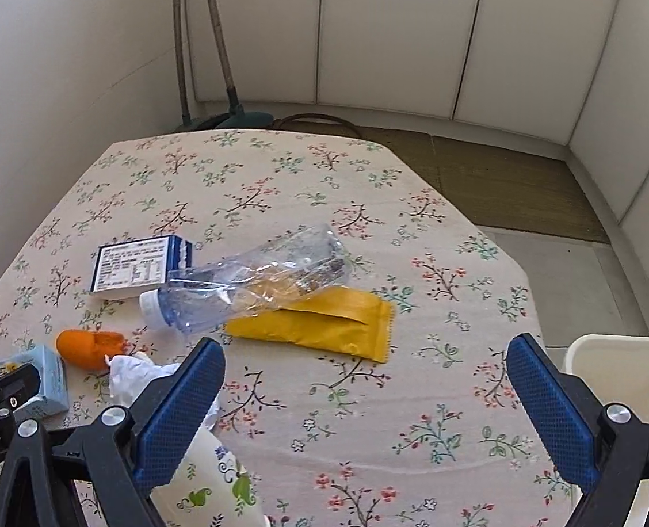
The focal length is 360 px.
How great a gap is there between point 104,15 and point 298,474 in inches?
32.97

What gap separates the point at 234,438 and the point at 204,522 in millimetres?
80

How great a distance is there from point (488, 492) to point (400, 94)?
3.146ft

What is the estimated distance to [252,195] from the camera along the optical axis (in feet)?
1.277

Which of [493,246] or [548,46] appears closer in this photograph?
[493,246]

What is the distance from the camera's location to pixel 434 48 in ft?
2.542

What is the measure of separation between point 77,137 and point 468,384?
2.501 ft

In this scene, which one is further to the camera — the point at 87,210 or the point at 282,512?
the point at 87,210

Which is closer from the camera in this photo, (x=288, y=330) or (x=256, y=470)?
(x=256, y=470)

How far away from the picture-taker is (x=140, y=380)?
186mm

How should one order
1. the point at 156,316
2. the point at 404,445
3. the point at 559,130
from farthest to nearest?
the point at 559,130
the point at 156,316
the point at 404,445

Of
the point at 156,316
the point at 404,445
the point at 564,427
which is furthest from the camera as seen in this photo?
the point at 156,316

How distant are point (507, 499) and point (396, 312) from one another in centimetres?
18.3

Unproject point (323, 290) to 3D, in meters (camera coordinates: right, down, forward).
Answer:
(-0.001, 0.022, 0.282)

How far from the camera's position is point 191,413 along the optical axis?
88 mm

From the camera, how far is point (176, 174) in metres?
0.415

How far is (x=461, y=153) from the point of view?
0.957 metres

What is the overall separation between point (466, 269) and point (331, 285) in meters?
0.140

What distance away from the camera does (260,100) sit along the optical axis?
0.977 meters

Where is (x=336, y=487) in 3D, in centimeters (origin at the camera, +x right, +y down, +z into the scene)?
(0.4, 15.3, 20.7)

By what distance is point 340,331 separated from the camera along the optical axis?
27.6 cm

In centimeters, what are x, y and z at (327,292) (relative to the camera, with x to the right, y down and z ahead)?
(0.2, 2.4, 29.2)

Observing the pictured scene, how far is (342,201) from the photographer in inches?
15.43
